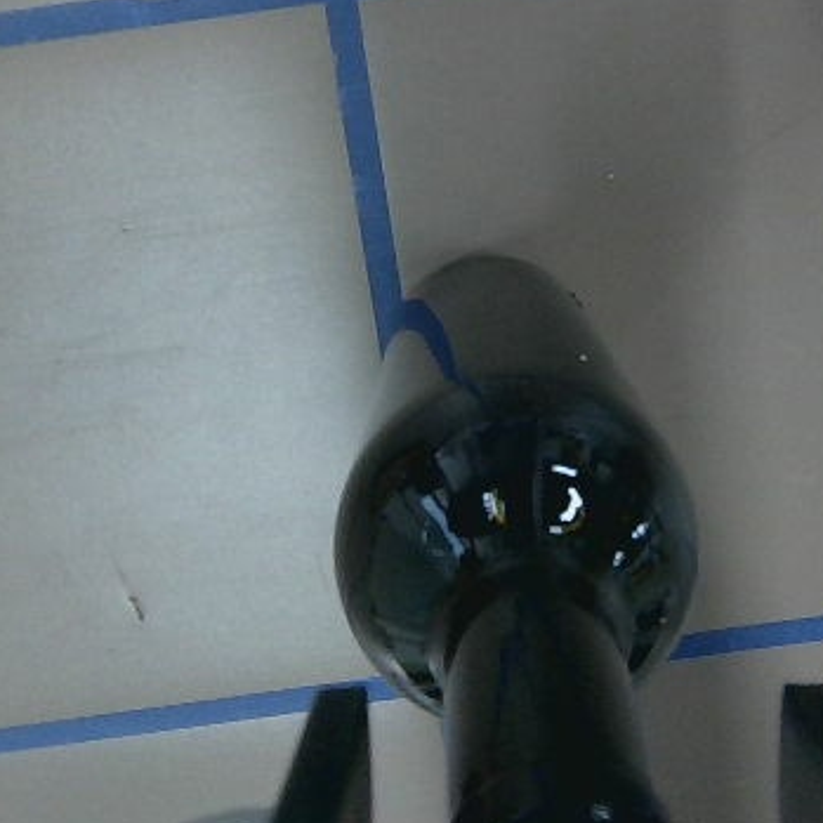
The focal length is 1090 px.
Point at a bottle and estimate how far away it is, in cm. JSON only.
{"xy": [515, 545], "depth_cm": 18.5}
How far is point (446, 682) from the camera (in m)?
0.172
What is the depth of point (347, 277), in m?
0.352
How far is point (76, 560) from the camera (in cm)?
37.5
